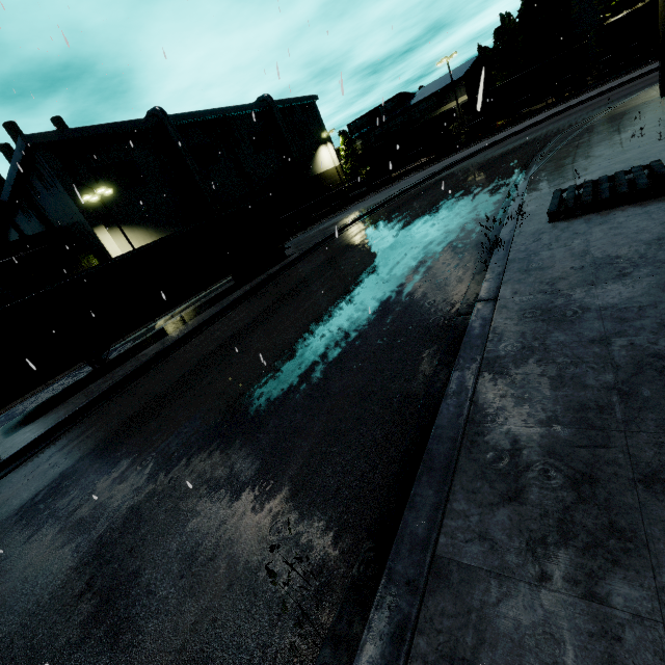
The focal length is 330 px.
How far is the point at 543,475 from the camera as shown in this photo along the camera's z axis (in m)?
2.70

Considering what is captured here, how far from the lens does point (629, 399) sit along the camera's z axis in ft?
9.70

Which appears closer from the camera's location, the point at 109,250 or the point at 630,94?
the point at 630,94

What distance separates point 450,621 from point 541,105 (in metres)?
58.7

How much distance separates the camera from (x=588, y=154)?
36.8 feet

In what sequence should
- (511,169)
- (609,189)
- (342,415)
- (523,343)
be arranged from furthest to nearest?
(511,169) > (609,189) > (342,415) > (523,343)

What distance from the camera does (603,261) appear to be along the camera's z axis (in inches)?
200

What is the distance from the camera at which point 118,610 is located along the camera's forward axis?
11.8ft

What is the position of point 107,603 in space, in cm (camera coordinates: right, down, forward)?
(-254, 306, 376)

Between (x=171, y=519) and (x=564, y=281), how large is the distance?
21.8 feet

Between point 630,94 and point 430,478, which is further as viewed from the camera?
point 630,94

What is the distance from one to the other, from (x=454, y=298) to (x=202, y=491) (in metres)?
5.59

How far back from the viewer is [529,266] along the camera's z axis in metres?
5.96

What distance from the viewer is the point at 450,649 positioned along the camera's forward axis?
6.66 feet

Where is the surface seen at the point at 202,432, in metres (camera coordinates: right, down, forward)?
(-2.46, 1.89, 6.28)

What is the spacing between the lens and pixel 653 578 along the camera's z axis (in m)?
1.93

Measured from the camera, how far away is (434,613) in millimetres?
2215

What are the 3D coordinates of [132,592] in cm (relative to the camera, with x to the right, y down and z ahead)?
(-225, 293, 374)

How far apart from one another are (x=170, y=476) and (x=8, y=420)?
14888 millimetres

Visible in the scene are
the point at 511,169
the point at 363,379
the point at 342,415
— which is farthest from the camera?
the point at 511,169

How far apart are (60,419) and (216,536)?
9.25m

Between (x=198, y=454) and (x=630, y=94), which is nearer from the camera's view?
(x=198, y=454)

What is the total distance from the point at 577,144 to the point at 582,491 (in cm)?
1592
